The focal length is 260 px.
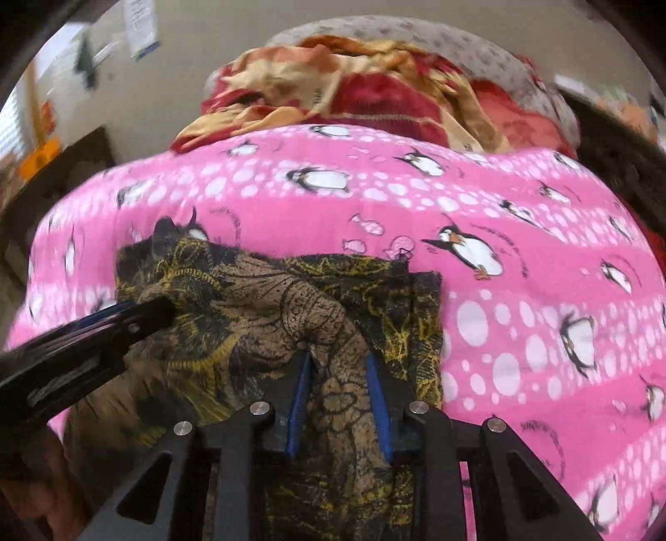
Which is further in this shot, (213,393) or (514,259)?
(514,259)

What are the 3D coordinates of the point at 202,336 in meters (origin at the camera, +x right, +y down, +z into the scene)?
(-0.069, 0.022, 0.120)

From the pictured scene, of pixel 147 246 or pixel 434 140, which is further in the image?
pixel 434 140

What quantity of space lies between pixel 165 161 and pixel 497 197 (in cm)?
38.6

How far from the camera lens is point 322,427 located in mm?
95

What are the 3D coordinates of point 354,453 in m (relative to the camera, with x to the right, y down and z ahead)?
(0.007, 0.064, 0.088)

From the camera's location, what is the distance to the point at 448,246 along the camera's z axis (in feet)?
0.481

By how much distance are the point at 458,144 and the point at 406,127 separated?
12.8cm

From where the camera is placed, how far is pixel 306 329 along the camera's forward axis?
0.379 feet

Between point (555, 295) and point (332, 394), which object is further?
point (555, 295)

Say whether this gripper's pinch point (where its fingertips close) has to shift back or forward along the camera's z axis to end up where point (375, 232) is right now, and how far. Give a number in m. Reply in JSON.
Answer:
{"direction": "forward", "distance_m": 0.026}

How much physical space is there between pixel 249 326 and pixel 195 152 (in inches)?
10.07

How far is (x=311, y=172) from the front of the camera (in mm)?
199

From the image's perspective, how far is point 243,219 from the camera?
16.4 centimetres

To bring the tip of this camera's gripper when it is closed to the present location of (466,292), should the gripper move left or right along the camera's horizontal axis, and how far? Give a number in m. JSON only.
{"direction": "right", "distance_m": 0.073}

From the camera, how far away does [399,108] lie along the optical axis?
0.443 metres

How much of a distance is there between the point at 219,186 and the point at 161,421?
0.175 metres

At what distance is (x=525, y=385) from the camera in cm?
10.9

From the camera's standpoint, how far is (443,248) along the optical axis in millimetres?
146

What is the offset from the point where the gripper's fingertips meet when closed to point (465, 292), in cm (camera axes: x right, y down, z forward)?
(7.2, -3.7, 0.2)

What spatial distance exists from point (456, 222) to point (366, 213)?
65 mm

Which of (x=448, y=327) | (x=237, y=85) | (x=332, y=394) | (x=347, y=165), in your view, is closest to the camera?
(x=332, y=394)

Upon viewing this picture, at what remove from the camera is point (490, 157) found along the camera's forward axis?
28.0cm

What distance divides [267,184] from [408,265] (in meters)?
0.124

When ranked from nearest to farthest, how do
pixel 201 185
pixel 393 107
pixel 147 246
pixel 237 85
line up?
pixel 147 246, pixel 201 185, pixel 237 85, pixel 393 107

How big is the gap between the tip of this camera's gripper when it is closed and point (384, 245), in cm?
7.4

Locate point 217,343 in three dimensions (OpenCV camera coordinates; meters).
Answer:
(-0.058, 0.025, 0.116)
